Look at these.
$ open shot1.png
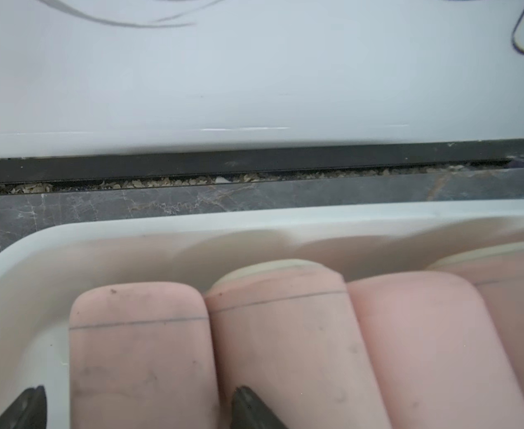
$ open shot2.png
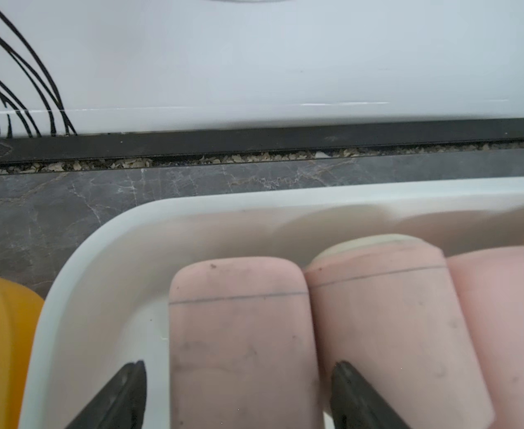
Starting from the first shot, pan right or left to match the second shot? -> left
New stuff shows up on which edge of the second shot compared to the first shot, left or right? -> left
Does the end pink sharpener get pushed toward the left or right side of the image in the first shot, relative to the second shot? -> left
